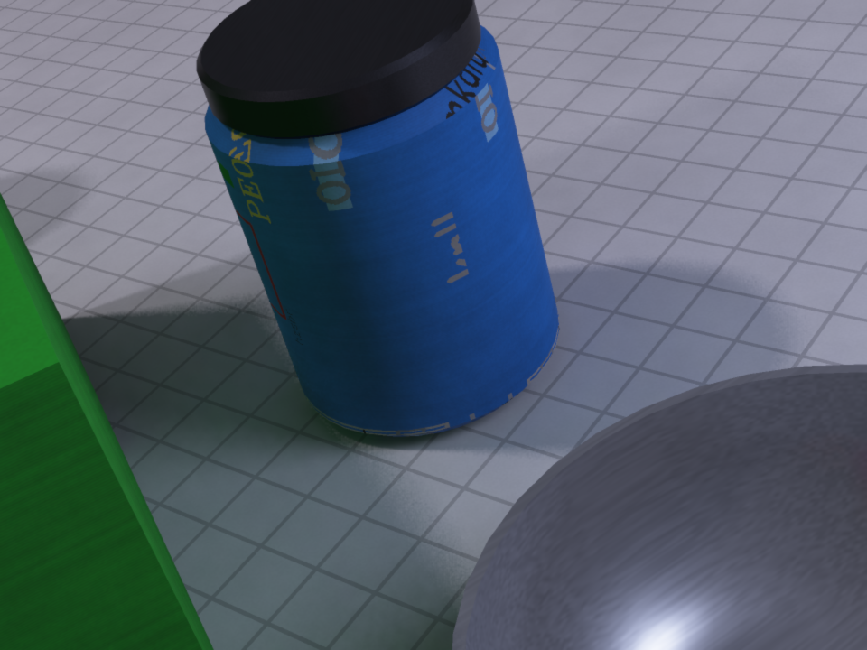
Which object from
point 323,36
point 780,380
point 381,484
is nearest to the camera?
point 780,380

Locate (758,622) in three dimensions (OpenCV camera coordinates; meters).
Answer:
(0.081, 0.074, 0.359)

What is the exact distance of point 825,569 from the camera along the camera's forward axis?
1.183 ft

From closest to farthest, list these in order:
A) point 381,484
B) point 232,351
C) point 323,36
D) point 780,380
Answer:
point 780,380 < point 323,36 < point 381,484 < point 232,351

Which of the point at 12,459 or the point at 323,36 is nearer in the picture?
the point at 12,459

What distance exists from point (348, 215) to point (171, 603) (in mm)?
164

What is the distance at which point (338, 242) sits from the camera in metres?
0.404

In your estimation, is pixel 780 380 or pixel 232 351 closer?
pixel 780 380

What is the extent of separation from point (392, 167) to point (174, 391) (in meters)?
0.153

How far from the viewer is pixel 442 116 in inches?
15.42

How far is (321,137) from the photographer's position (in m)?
0.389

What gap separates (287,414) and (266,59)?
0.130m

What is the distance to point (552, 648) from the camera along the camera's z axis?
0.341 m

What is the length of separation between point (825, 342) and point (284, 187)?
17.5 centimetres

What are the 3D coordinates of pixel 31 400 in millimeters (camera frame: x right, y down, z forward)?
(-63, 12, 226)

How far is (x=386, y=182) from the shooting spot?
393 mm

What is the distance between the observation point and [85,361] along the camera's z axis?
20.92 inches

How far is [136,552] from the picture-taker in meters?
0.249

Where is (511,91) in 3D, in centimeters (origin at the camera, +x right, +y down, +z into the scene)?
(3.4, -10.0, 61.9)

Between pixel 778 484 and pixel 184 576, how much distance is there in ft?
0.581

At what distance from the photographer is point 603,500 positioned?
35.7 centimetres

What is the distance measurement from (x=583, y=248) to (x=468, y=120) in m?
0.128

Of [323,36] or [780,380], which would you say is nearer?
[780,380]
